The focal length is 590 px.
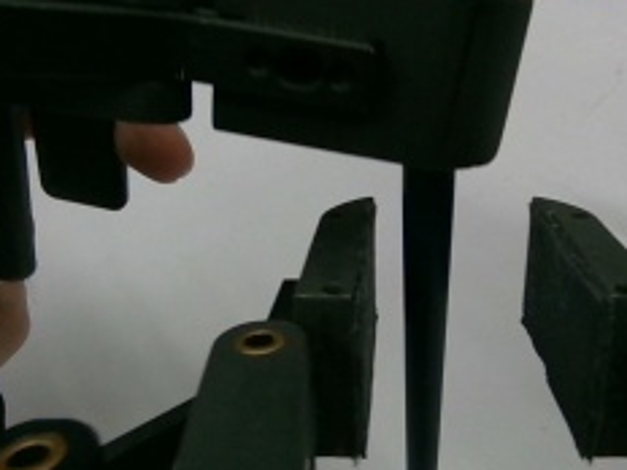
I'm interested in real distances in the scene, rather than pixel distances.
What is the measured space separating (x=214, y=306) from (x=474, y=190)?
0.127m

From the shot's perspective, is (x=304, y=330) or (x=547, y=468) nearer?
(x=304, y=330)

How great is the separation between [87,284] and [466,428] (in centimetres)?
17.1

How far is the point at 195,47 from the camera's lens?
78 millimetres

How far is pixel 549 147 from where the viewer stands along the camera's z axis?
282mm

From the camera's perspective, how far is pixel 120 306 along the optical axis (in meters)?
0.256

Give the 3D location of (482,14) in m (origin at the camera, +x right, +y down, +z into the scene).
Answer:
(0.021, -0.027, 0.069)

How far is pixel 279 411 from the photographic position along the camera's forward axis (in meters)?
0.059

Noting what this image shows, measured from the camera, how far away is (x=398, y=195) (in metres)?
0.278

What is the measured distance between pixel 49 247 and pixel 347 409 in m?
0.248

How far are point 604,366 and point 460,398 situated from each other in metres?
0.130

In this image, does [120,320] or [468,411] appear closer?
[468,411]

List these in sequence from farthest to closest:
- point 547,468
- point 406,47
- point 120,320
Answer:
1. point 120,320
2. point 547,468
3. point 406,47

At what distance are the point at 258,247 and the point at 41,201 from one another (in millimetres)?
126

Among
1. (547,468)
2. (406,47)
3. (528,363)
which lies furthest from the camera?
(528,363)

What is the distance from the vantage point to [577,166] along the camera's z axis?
0.884ft

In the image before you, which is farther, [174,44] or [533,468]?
[533,468]

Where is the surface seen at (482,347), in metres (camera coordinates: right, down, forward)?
(0.062, 0.041, 0.209)

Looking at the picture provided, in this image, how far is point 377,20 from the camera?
0.073 meters

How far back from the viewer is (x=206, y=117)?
35.3 cm

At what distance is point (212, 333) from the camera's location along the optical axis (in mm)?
237

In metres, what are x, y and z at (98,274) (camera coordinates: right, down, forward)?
(-0.092, 0.017, 0.272)

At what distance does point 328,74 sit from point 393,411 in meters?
0.149
